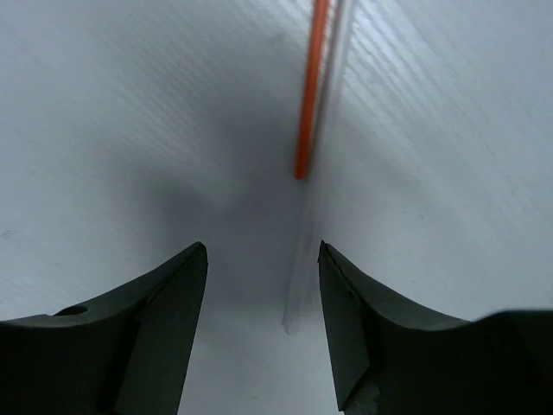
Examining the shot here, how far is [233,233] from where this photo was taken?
15.9cm

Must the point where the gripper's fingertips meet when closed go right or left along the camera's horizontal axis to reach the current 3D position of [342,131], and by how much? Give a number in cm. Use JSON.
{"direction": "right", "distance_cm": 3.3}

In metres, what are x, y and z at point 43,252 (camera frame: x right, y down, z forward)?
(-0.114, 0.020, 0.164)

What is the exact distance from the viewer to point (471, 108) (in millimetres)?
134

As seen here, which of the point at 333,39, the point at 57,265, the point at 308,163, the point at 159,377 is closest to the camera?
the point at 159,377

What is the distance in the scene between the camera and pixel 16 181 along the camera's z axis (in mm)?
148

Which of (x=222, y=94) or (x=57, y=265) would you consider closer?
(x=222, y=94)

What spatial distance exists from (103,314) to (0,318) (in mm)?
163

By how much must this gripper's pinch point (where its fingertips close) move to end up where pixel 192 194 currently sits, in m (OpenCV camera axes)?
(-0.031, -0.024, 0.001)

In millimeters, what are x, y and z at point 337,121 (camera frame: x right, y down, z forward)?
(24, -37, 136)

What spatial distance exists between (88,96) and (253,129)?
0.217 ft

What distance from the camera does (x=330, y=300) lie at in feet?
0.385

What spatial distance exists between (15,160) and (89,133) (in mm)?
37

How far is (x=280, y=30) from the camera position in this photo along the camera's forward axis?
12.2 centimetres

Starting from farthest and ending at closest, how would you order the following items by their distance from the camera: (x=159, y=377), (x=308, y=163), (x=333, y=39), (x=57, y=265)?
(x=57, y=265) → (x=308, y=163) → (x=333, y=39) → (x=159, y=377)

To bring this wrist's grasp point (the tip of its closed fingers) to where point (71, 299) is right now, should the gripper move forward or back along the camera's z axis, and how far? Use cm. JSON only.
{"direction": "forward", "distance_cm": 2.7}

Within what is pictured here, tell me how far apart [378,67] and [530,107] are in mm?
65

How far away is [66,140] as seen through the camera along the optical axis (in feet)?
0.459

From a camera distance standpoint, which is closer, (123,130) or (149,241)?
(123,130)

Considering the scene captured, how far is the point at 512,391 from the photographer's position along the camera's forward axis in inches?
1.32

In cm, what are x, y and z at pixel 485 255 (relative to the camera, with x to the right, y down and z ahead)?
(10.2, 2.1, 16.3)

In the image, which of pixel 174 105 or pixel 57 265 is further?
pixel 57 265

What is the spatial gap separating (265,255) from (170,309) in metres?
0.071

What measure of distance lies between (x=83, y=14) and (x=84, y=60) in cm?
1.6

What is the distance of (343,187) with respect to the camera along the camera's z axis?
148 millimetres

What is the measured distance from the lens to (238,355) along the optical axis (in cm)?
19.3

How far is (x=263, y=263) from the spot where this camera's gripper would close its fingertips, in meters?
0.018
